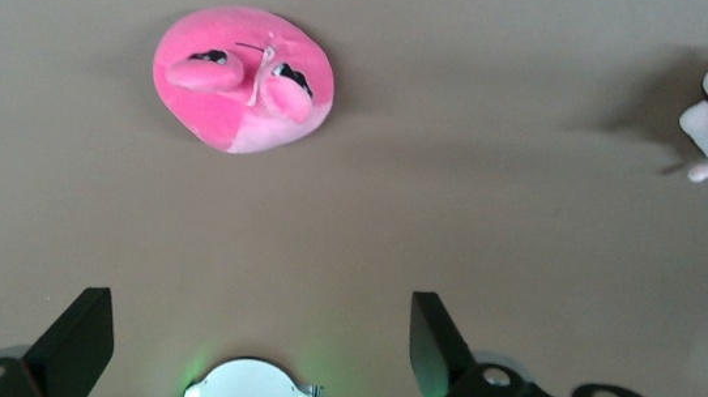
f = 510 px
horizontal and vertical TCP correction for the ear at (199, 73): Left by 68 millimetres; up by 88 millimetres.
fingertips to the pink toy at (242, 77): 297 millimetres.
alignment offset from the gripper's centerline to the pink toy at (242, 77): Left by 35 millimetres; up by 85 millimetres.
